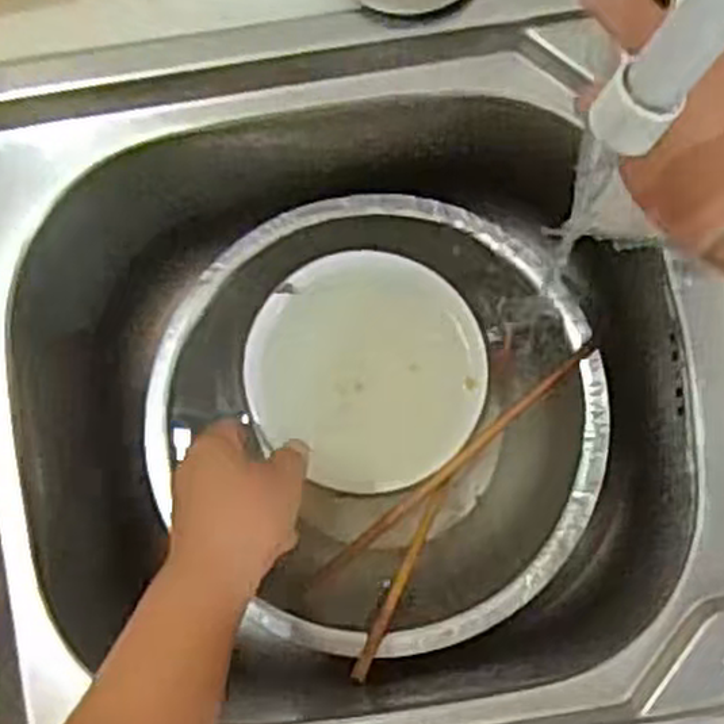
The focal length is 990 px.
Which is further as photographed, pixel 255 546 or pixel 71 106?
pixel 71 106

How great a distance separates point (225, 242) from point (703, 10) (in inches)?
15.63

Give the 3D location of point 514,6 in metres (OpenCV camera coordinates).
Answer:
(0.081, -0.184, 0.530)

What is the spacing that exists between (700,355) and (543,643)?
0.208m

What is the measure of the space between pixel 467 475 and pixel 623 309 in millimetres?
151

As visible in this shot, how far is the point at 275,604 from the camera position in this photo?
60.5 cm

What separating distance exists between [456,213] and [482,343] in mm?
83

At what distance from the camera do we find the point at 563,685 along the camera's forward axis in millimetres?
498

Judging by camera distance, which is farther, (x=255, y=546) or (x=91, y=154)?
(x=91, y=154)

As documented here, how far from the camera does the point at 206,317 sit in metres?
0.628

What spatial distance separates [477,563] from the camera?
638 mm

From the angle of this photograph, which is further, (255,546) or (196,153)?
(196,153)

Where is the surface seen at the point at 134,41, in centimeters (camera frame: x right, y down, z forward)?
(-12.0, -16.9, 55.6)

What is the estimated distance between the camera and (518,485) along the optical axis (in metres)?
0.643

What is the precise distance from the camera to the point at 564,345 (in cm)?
61.3

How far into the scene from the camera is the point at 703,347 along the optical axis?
0.514 m

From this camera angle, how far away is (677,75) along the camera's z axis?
0.285 metres

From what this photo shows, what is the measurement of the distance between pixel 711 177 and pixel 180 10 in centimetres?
31.4

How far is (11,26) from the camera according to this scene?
0.553 metres

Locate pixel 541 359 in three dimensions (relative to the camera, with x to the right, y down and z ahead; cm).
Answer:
(11.5, -0.1, 62.0)

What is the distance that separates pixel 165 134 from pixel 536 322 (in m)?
0.244
